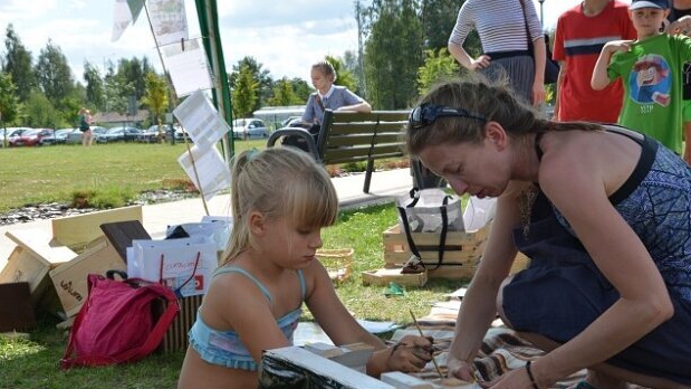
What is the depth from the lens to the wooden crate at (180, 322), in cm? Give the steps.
Opposite edges: (193, 295), (170, 353)
True span parallel to the image plane ≈ 29.0 cm
Span in the image = sqrt((193 - 170)^2 + (353 - 295)^2) = 62 px
Focal length ≈ 830 px
Depth = focal length * true span / span in the image = 830 * 29.0 / 62 = 388.2 cm
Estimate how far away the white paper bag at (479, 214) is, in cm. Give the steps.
Opposite edges: (474, 196), (474, 231)
True span parallel to the image plane ≈ 23.6 cm
Span in the image = 231 - 196 = 35 px
Depth = focal length * true span / span in the image = 830 * 23.6 / 35 = 559.7 cm
